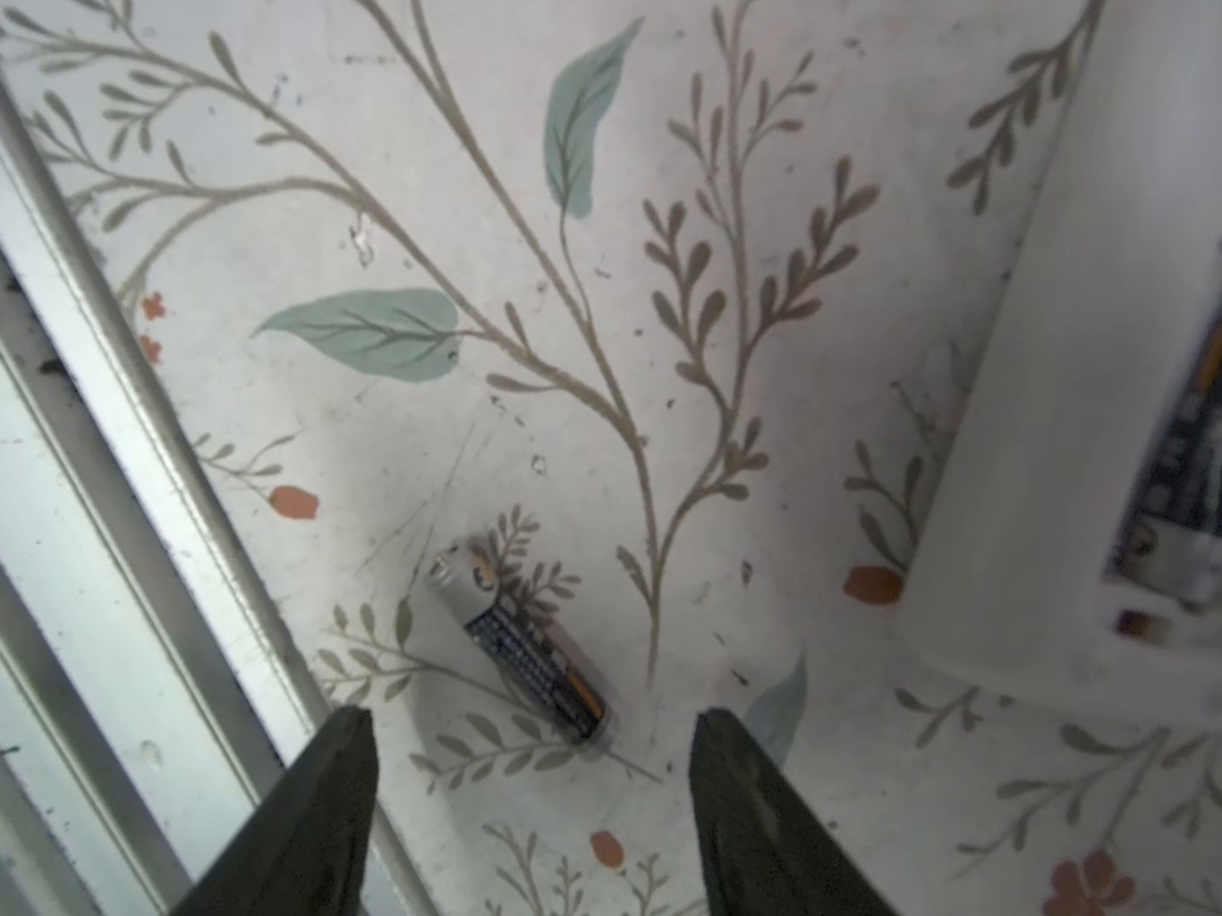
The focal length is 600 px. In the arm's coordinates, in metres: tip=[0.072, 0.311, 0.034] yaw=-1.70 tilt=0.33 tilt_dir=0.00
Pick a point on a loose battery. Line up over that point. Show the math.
Loose battery: pixel (522, 652)
Where the gripper would land: (531, 685)
Gap right in the picture ≈ -0.002 m
Gap up in the picture ≈ 0.006 m
Picture right, in the arm's axes = (cos(yaw), sin(yaw)) = (cos(-1.70), sin(-1.70)) = (-0.129, -0.992)
Picture up, in the arm's axes = (-sin(yaw), cos(yaw)) = (0.992, -0.129)
Move = gap right × picture right + gap up × picture up = -0.002 × (-0.129, -0.992) + 0.006 × (0.992, -0.129) = (0.006, 0.001) m
New position = tip + move = (0.072, 0.311) + (0.006, 0.001) = (0.078, 0.312) m
Distance to move = √(0.006² + 0.001²) = 0.006 m
Lined up before the move (within 0.02 m)? 0.006 < 0.02, so yes
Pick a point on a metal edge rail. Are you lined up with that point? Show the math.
Metal edge rail: pixel (6, 343)
Where the gripper would land: (531, 685)
Gap right in the picture ≈ -0.090 m
Gap up in the picture ≈ 0.059 m
Picture right, in the arm's axes = (cos(yaw), sin(yaw)) = (cos(-1.70), sin(-1.70)) = (-0.129, -0.992)
Picture up, in the arm's axes = (-sin(yaw), cos(yaw)) = (0.992, -0.129)
Move = gap right × picture right + gap up × picture up = -0.090 × (-0.129, -0.992) + 0.059 × (0.992, -0.129) = (0.070, 0.082) m
New position = tip + move = (0.072, 0.311) + (0.070, 0.082) = (0.142, 0.393) m
Distance to move = √(0.070² + 0.082²) = 0.108 m
Lined up (within 0.02 m)? 0.108 ≥ 0.02, so no
